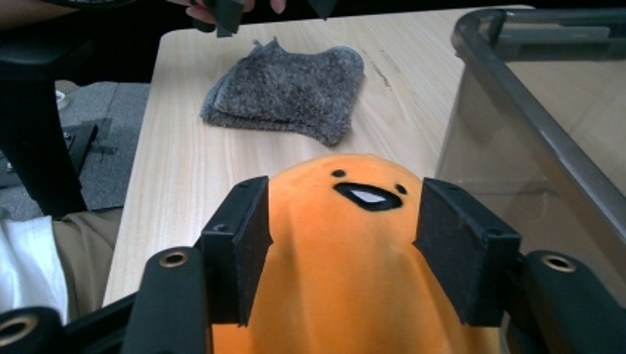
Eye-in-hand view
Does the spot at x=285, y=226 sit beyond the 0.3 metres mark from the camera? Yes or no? No.
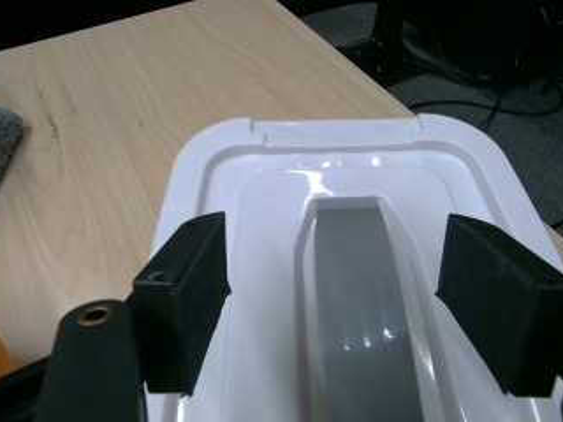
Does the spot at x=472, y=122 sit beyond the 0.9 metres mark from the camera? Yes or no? Yes.
